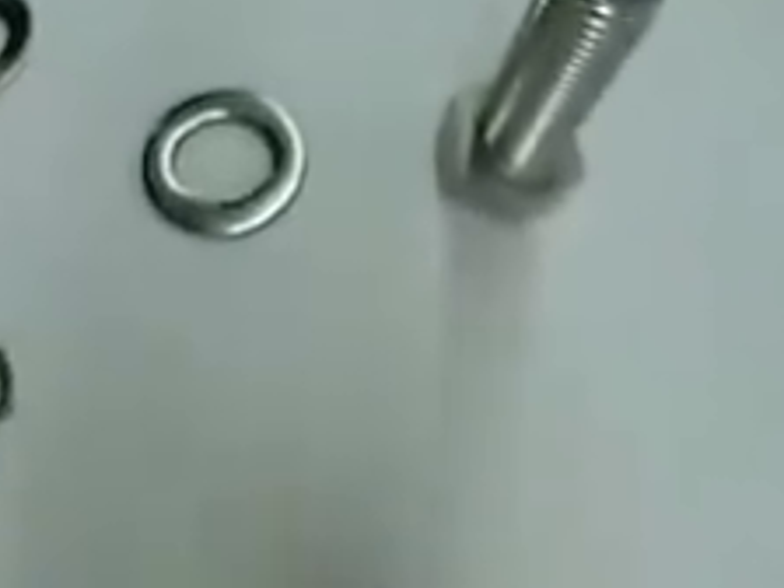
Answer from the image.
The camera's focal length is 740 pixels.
Vertical direction only, in the image: which way is the silver washer @ (215, 215) from the small washer @ (5, 5), up or down?
[A] down
[B] up
[A] down

Moving the large bolt @ (509, 159) toward the small washer @ (5, 5): up or down, as seen in the picture?
[A] up
[B] down
[A] up

which way does the small washer @ (5, 5) need to move to get to the large bolt @ (509, 159)? left or right?
[A] right
[B] left
[A] right

